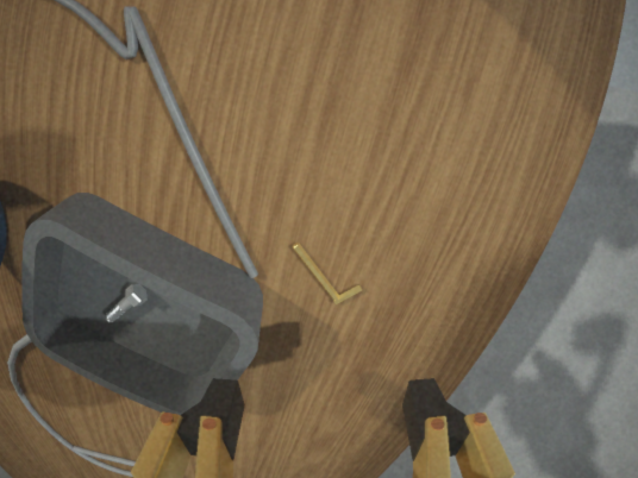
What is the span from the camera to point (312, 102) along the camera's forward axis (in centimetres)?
12.0

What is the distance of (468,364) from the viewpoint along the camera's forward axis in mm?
193

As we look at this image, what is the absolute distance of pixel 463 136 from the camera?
0.419ft

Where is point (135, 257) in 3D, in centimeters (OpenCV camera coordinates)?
(-6.9, 0.7, 11.5)

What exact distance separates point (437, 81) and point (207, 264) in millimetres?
120

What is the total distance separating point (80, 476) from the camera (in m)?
0.28

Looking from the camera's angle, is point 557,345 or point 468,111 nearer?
point 468,111

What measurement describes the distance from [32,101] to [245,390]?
0.640ft

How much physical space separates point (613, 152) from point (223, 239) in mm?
540

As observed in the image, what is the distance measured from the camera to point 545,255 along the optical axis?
1.596 ft

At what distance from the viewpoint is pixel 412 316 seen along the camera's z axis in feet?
0.56

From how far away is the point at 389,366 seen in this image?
187 millimetres

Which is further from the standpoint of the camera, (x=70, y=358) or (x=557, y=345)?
(x=557, y=345)

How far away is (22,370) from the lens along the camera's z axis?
183 millimetres

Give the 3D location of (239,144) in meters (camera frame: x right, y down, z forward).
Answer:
(-0.030, -0.036, 0.125)

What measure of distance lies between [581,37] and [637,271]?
37.4 centimetres
